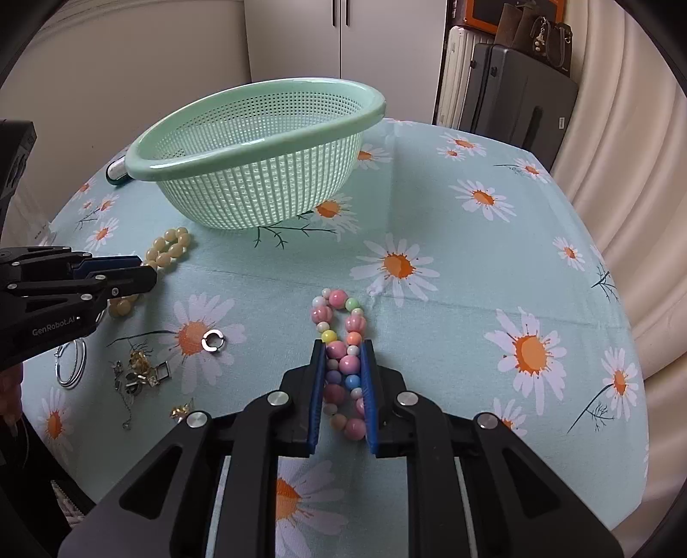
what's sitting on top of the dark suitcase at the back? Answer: a brown handbag
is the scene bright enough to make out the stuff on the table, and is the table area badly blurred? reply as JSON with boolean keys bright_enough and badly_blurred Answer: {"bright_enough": true, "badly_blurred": false}
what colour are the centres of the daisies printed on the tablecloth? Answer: orange
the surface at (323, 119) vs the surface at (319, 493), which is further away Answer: the surface at (323, 119)
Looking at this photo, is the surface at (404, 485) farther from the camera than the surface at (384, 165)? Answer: no
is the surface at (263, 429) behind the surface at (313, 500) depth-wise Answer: no
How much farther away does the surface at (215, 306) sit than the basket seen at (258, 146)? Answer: about 1.7 inches
